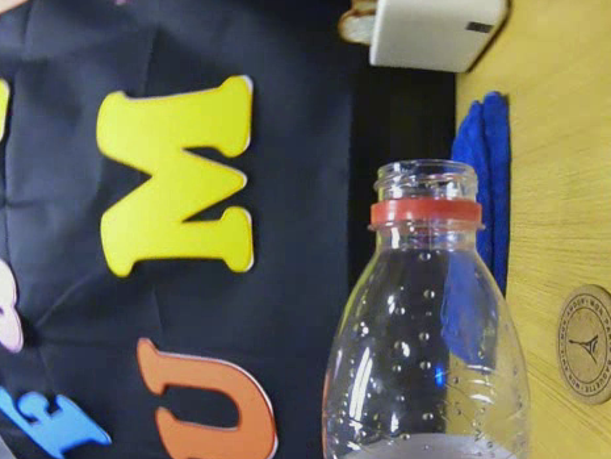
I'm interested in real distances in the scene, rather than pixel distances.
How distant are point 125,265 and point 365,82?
52.8 cm

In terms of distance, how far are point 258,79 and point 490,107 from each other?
1.287 ft

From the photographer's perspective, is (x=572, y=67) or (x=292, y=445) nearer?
(x=572, y=67)

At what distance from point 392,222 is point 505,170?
1.213ft

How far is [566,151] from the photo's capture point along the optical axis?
28.6cm

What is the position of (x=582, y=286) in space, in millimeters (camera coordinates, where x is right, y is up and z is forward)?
(193, -40, 245)

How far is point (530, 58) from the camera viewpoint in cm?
35.8

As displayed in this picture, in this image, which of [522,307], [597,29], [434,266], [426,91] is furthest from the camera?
[426,91]

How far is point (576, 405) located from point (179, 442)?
76.2cm

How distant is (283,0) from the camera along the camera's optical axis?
25.37 inches

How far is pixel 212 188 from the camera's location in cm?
67.1

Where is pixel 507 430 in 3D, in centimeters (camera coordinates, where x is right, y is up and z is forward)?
(4.7, -5.5, 8.1)

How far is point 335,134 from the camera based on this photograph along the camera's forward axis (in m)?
0.645

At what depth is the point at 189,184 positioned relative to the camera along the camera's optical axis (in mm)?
675

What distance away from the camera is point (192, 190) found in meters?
0.675

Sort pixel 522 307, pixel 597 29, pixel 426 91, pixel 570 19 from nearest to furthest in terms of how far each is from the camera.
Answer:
pixel 597 29 < pixel 570 19 < pixel 522 307 < pixel 426 91

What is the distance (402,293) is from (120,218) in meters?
0.703

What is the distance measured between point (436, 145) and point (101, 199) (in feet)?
1.919

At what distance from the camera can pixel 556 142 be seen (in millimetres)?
307

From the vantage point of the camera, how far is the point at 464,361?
0.085m

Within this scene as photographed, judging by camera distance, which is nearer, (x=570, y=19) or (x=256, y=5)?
(x=570, y=19)

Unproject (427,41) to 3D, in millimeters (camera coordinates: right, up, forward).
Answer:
(135, 284, 484)

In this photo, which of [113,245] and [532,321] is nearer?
[532,321]
